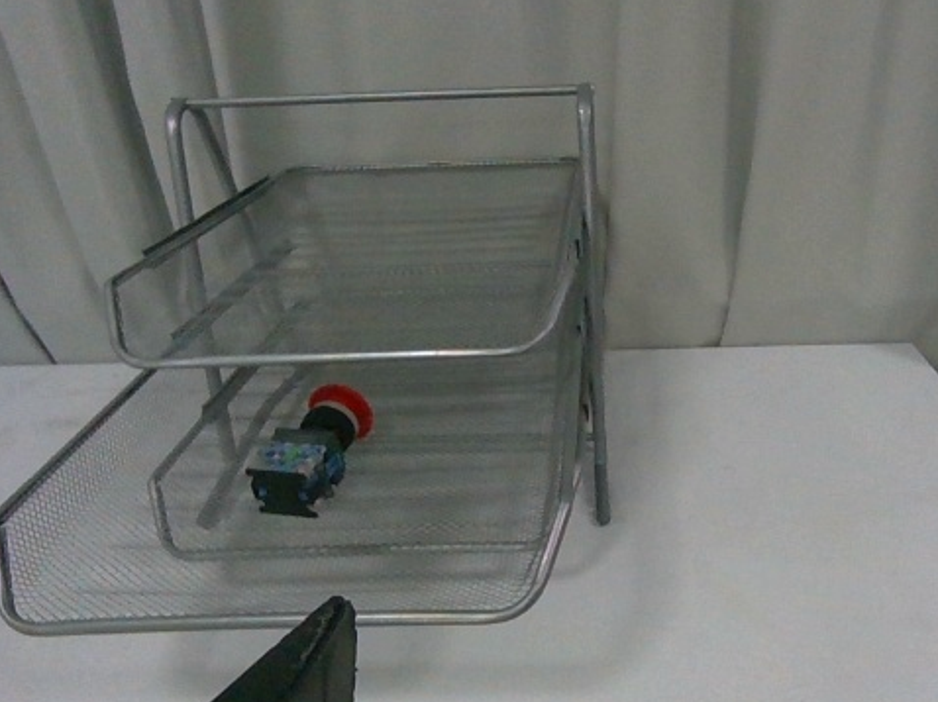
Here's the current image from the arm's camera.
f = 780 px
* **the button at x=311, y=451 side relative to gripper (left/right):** Left.
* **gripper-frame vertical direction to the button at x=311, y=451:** Down.
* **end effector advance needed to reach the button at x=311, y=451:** 26.3 cm.
